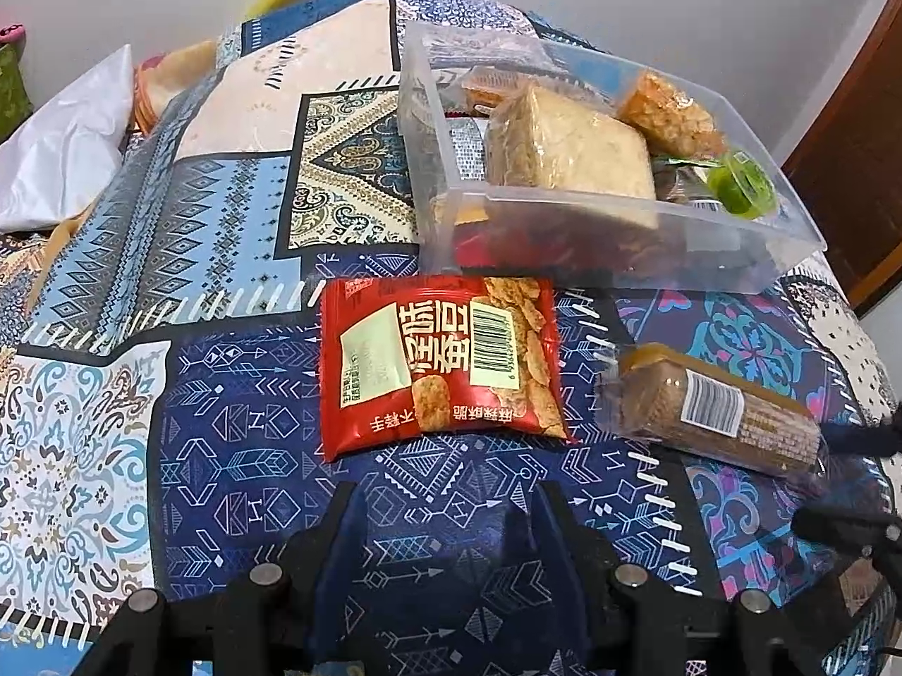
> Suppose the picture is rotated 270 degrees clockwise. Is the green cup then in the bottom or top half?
top
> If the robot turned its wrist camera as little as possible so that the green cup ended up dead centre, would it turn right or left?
right
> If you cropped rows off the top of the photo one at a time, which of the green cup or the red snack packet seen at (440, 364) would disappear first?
the green cup
